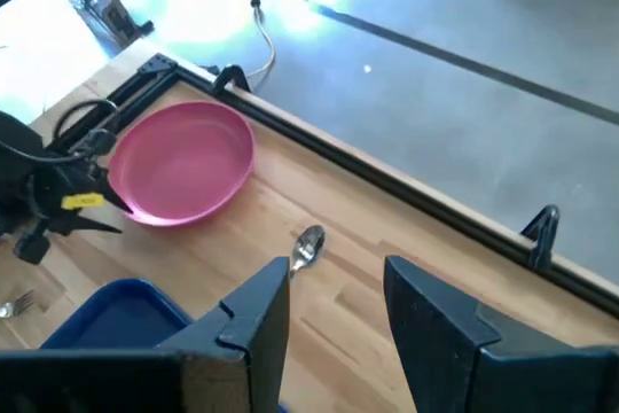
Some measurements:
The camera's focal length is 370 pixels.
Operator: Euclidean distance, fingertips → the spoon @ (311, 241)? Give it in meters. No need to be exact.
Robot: 0.42
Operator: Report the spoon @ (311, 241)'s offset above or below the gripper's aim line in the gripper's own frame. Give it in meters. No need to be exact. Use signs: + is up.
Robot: -0.18
